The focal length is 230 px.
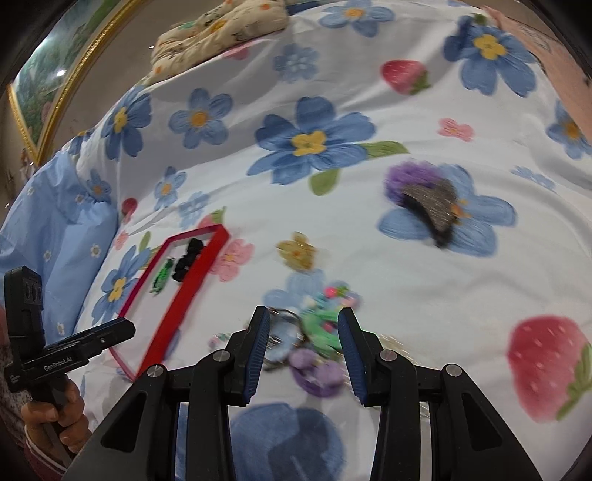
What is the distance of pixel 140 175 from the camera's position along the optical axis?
569 millimetres

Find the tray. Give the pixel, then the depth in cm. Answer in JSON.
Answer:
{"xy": [184, 292], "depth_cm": 29.6}

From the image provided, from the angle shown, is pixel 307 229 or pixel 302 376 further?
pixel 307 229

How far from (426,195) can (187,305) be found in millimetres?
346

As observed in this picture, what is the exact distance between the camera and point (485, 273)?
0.534ft

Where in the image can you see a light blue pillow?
(55, 229)

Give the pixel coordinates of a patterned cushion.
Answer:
[218, 29]

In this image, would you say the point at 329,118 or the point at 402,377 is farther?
the point at 329,118

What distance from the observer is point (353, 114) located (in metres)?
0.431

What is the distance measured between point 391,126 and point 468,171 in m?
0.202

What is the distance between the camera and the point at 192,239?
1.193ft

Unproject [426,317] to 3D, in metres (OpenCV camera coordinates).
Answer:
(0.107, 0.054, 0.169)

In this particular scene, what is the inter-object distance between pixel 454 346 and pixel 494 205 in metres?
0.188

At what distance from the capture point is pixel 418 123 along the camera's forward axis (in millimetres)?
364

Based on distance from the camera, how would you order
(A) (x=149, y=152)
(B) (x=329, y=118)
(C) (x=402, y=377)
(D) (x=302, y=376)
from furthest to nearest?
(A) (x=149, y=152) → (B) (x=329, y=118) → (D) (x=302, y=376) → (C) (x=402, y=377)

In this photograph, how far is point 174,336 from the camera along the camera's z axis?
27.0 centimetres

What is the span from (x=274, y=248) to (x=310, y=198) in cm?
9.8

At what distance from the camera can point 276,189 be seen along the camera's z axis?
1.287ft

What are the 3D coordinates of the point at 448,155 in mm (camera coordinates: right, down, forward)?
(244, -164, 293)

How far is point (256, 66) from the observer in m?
0.396
